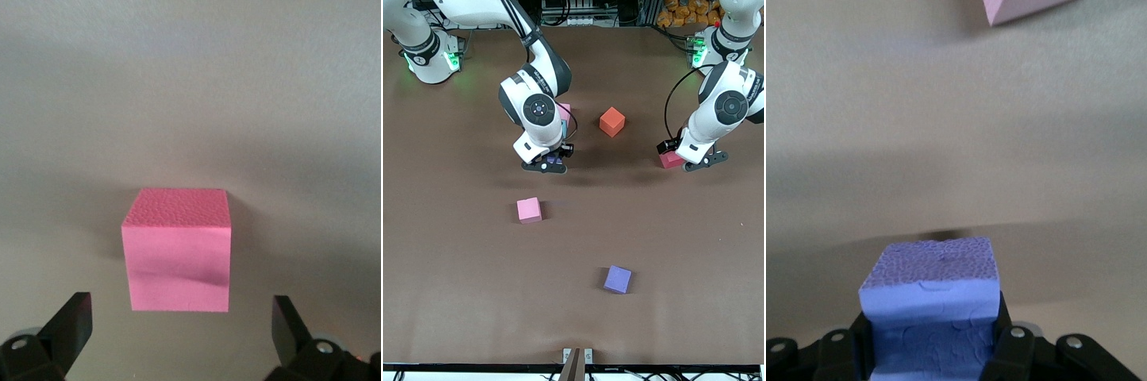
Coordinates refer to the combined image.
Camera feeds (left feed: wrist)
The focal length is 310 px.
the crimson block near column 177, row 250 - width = 2.3 in
